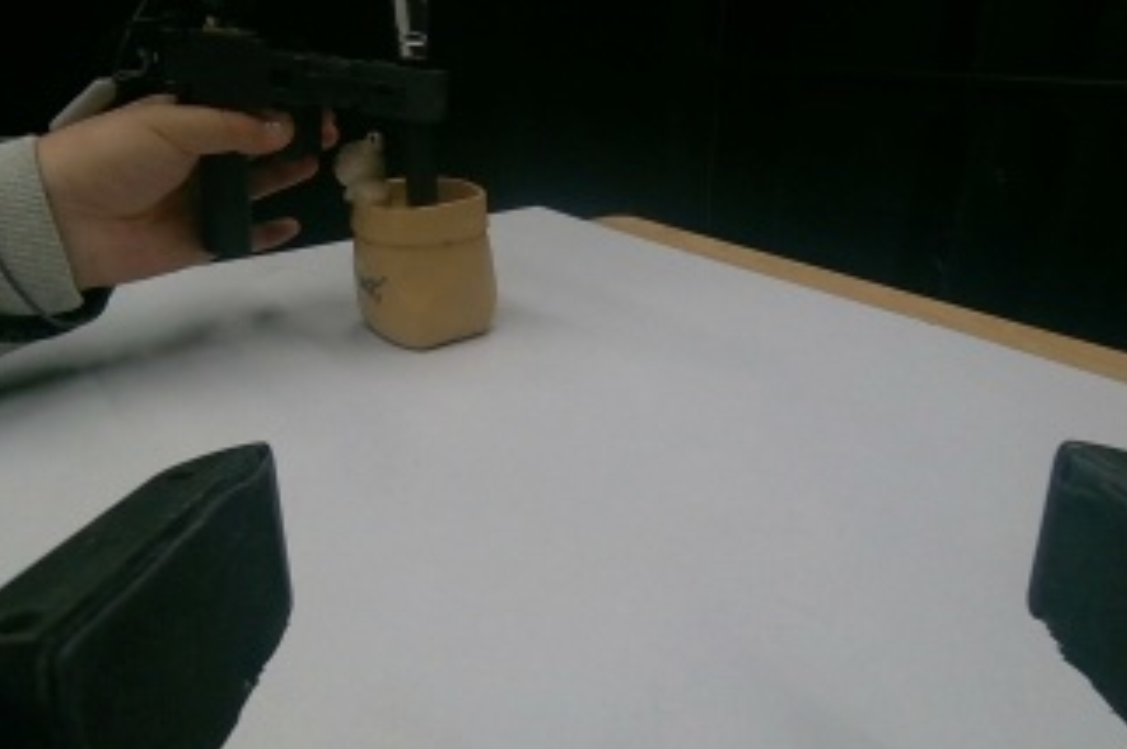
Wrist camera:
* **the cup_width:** 7 centimetres
